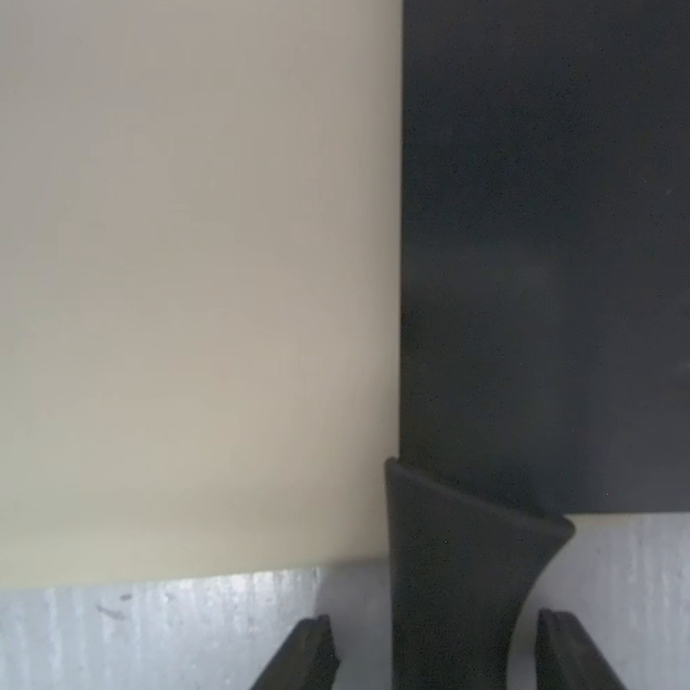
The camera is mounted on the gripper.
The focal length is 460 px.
Are the gripper fingertips closer than 3 centimetres to the black knife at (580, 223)?
(a) No
(b) Yes
Answer: (a) No
